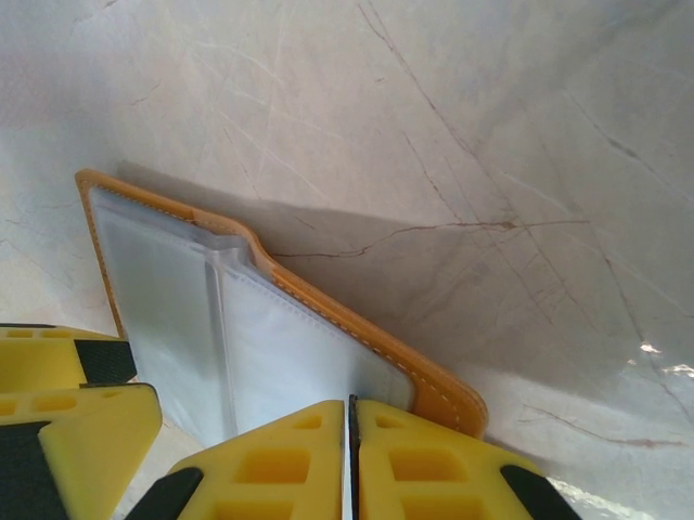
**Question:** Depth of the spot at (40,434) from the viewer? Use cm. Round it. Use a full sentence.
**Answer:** The spot at (40,434) sits 10 centimeters from the camera.

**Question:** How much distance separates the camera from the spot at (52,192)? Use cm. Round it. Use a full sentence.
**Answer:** From the viewpoint of this photo, the spot at (52,192) is 18 centimeters away.

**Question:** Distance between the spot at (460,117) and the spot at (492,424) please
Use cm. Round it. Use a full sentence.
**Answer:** The vector from the spot at (460,117) to the spot at (492,424) has a length of 7 centimeters.

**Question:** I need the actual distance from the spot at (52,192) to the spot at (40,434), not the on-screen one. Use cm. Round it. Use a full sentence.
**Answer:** Going straight from the spot at (52,192) to the spot at (40,434) covers 12 centimeters.

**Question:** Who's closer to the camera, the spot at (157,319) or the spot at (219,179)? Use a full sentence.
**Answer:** The nearer to the camera, of the spot at (157,319) and the spot at (219,179), is the spot at (219,179).

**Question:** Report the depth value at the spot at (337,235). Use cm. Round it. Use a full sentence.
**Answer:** Relative to the camera, the spot at (337,235) sits at a depth of 11 centimeters.

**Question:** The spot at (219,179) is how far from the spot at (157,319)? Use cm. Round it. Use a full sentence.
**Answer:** A straight line from the spot at (157,319) to the spot at (219,179) would be 6 centimeters long.

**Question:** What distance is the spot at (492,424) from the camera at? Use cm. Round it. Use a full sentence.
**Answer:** Seen from the camera, the spot at (492,424) lies at a depth of 11 centimeters.

